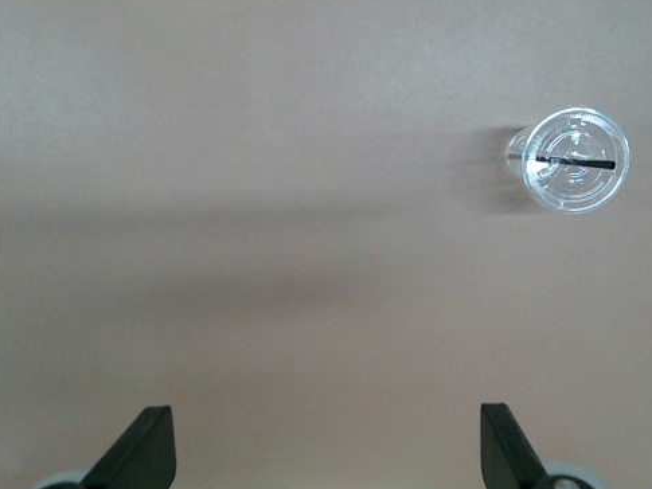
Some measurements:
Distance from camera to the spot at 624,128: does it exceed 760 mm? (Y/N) N
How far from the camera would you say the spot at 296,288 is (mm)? 658 mm
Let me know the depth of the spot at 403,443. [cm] 69.2 cm
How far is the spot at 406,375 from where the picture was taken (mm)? 669 mm
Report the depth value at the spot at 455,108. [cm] 58.6 cm
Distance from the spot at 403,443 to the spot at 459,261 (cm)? 25.9 cm
